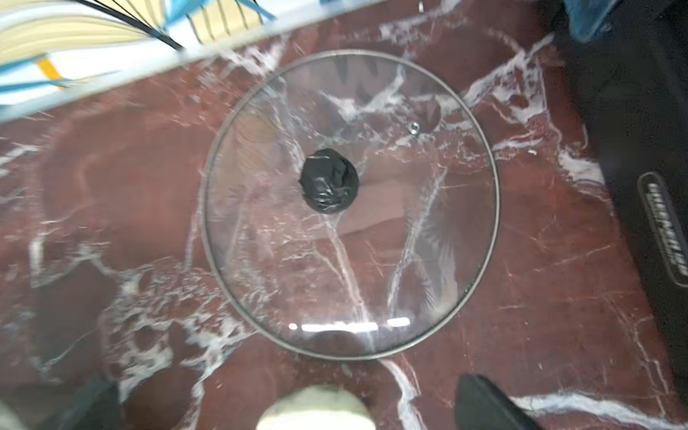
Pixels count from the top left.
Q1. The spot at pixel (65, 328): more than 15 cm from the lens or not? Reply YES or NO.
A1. YES

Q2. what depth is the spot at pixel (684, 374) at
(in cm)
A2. 27.2 cm

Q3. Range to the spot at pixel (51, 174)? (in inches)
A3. 14.6 in

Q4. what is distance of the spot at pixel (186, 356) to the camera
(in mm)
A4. 322 mm

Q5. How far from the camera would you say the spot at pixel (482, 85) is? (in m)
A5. 0.333 m

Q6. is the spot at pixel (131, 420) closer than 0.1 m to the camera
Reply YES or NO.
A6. NO

